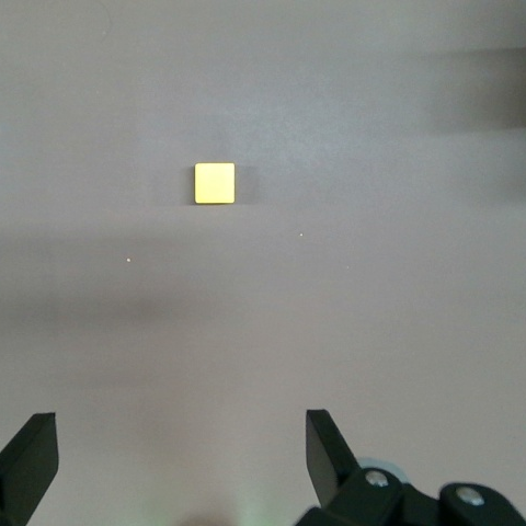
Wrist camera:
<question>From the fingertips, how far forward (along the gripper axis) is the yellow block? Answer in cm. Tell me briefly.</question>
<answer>38.5 cm forward.</answer>
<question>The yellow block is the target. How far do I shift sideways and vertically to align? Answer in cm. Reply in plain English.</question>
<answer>Needs 2.1 cm right and 12.5 cm up to point at the yellow block.</answer>
